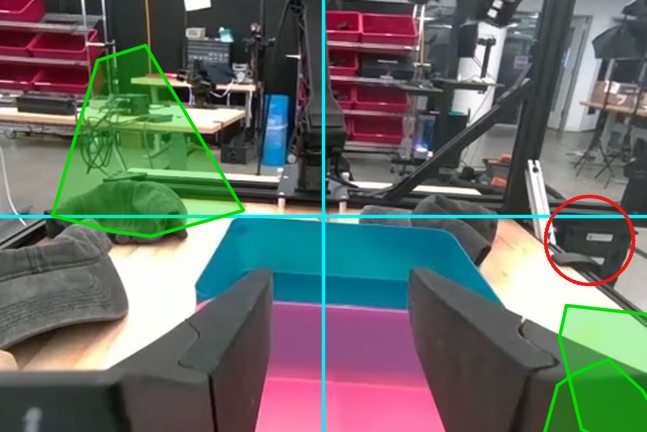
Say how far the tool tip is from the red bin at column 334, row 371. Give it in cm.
roughly 26.4 centimetres

